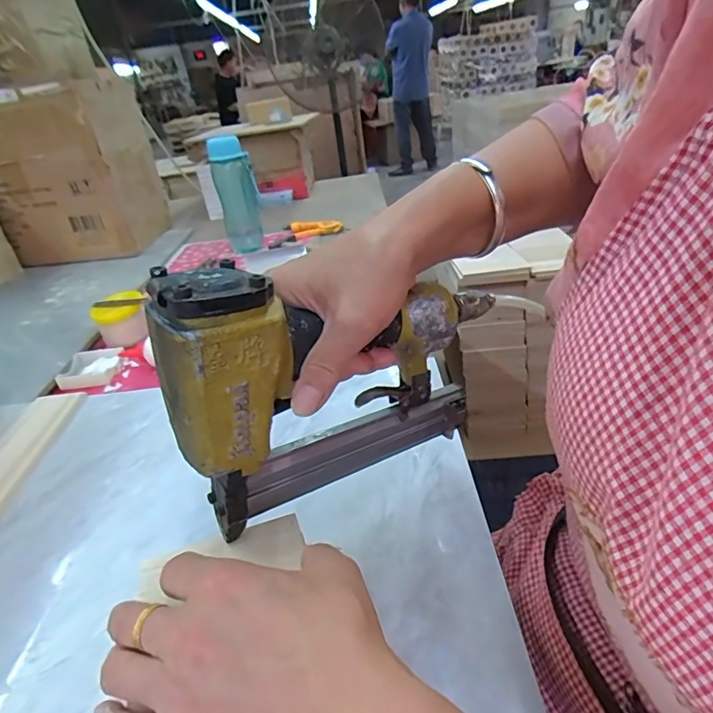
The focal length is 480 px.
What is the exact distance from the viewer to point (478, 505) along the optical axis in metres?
0.380

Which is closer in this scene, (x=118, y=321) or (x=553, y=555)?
(x=553, y=555)

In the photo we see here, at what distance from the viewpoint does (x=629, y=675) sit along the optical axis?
9.96 inches

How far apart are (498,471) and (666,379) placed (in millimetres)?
769

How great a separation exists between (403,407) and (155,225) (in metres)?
1.064

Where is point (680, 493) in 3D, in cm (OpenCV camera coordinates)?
(9.4, 3.9, 13.7)

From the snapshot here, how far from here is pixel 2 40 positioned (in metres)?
1.140

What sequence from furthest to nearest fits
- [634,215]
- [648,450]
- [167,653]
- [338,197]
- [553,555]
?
[338,197]
[553,555]
[167,653]
[634,215]
[648,450]

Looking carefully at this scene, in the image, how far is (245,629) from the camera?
7.92 inches

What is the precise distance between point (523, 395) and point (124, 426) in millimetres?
601

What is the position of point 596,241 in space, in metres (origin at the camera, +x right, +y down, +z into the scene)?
(0.102, -0.049, 0.203)

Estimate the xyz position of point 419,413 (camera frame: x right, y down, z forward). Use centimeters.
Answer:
(4.8, 4.4, 36.8)

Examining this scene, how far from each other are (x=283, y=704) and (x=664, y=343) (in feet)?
0.628

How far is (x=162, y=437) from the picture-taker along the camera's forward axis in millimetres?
509

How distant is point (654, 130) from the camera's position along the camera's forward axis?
17.2 cm

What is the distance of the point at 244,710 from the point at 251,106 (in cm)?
157.3

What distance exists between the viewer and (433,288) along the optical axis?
1.061ft

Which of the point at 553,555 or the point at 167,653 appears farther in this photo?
the point at 553,555

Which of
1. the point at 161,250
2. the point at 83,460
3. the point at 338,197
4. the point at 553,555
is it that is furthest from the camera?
the point at 338,197

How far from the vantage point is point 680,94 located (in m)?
0.164

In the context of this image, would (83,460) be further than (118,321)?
No

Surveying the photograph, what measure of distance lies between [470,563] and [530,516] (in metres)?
0.067

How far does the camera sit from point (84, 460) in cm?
48.6
